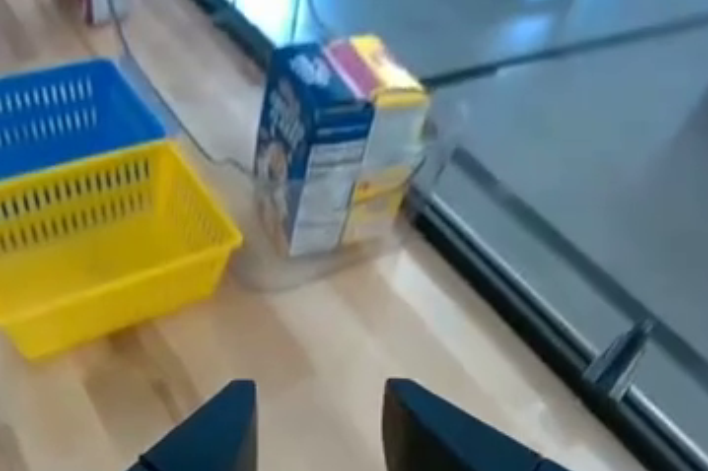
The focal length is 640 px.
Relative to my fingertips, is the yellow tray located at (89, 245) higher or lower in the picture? Higher.
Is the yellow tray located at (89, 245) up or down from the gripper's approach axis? Down.
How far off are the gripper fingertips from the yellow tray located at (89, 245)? 36.8 cm.
